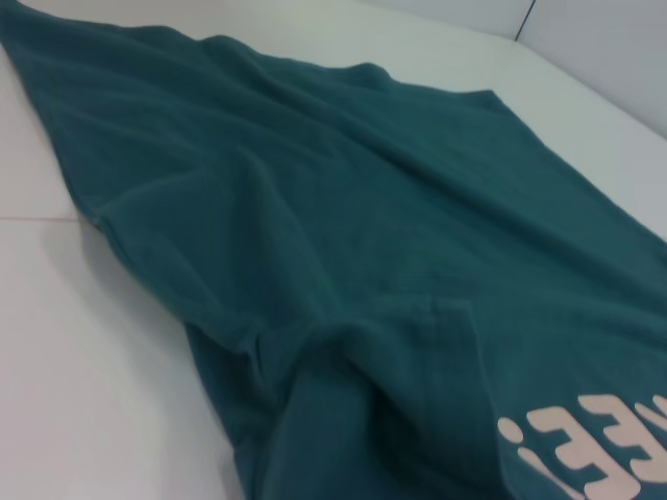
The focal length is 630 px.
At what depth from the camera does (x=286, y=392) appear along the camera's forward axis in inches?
9.45

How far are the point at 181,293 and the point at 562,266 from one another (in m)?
0.28

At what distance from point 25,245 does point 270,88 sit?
27.6cm

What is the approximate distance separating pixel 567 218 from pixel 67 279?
0.40 metres

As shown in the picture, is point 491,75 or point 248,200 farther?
point 491,75

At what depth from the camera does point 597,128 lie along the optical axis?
32.13 inches

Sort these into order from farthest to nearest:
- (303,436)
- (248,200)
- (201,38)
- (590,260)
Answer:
(201,38) → (590,260) → (248,200) → (303,436)

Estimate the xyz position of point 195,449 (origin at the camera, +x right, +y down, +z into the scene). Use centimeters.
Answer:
(-4.8, 7.1, 23.3)

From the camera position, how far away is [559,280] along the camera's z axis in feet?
1.42

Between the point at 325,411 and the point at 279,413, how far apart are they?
0.060 feet

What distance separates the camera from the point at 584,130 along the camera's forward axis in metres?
0.78

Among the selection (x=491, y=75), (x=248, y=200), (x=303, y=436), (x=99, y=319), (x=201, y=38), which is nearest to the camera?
(x=303, y=436)

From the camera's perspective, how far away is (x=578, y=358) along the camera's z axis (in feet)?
1.19

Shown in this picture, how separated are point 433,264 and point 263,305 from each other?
0.14 m

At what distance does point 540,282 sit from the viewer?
41.8cm

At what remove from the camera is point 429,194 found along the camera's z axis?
1.554 ft

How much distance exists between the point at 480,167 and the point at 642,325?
0.20 meters

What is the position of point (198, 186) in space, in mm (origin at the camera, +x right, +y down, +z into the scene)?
(-75, -40, 372)

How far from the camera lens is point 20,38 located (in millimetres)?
448

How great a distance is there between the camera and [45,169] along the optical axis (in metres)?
0.34

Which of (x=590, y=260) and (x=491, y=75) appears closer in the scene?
(x=590, y=260)

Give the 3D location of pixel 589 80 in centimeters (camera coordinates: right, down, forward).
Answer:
(41.0, -27.2, 100.3)

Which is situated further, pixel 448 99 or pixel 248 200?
pixel 448 99
